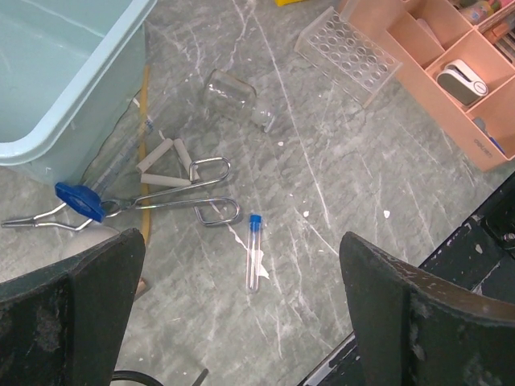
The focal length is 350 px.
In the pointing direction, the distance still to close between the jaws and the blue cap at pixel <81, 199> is 118mm.
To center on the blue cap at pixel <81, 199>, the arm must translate left.
